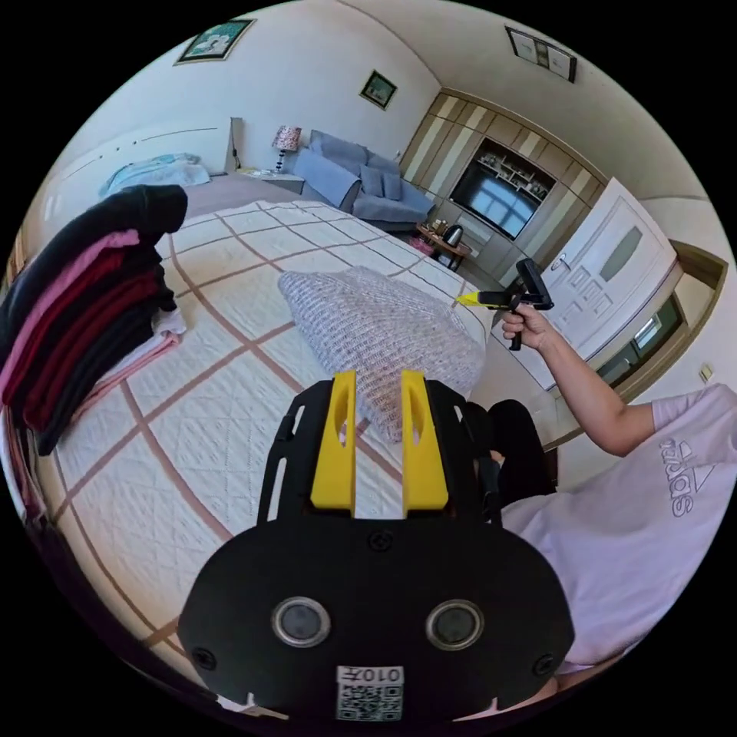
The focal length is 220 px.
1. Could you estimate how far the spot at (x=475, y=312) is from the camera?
Approximately 66.2 centimeters.
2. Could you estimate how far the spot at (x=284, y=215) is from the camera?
Approximately 67.2 centimeters.
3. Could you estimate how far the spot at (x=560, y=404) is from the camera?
Approximately 201.7 centimeters.
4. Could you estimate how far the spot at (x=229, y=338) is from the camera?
Approximately 29.7 centimeters.
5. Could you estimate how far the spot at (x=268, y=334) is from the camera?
Approximately 33.1 centimeters.
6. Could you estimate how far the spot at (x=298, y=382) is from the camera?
Approximately 29.9 centimeters.
